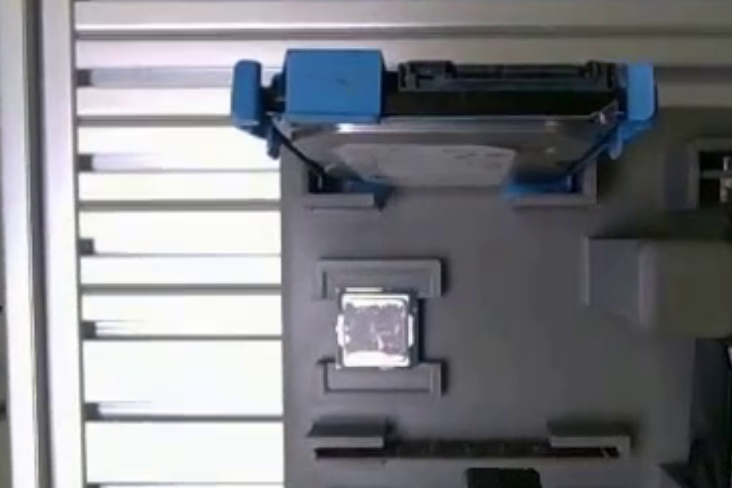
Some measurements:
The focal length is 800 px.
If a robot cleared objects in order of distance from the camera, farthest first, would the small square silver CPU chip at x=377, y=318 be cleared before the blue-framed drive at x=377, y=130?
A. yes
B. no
A.
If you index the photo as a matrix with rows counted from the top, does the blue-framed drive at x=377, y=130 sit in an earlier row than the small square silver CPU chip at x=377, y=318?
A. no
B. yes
B.
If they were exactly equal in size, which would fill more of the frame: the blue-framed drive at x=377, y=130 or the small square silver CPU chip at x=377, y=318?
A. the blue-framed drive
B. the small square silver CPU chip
A.
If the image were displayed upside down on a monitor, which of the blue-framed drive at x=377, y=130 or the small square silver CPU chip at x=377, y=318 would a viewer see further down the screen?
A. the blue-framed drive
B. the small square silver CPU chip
A.
